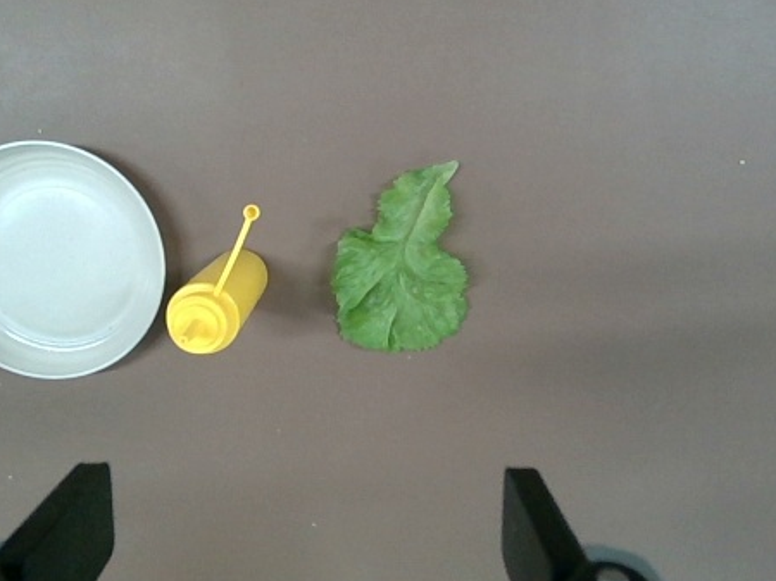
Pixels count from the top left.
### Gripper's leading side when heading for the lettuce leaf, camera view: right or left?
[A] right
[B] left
A

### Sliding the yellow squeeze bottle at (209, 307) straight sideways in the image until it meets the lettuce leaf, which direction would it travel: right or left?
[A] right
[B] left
A

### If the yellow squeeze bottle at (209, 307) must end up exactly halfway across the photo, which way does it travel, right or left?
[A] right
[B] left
A

